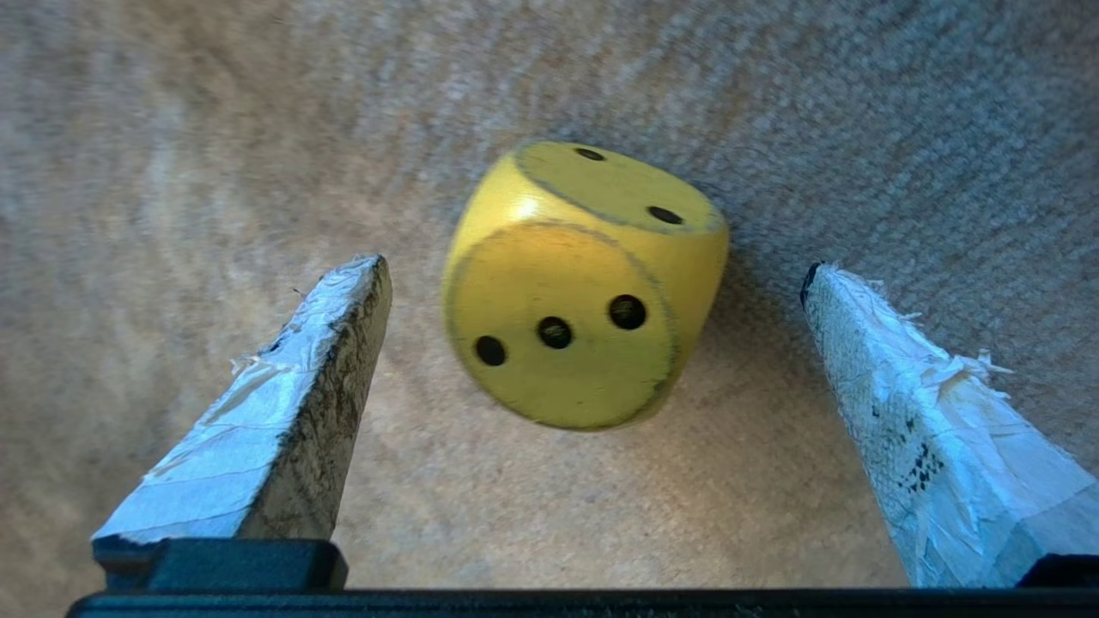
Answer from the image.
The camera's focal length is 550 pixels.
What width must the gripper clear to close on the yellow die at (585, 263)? Approximately 5.0 cm.
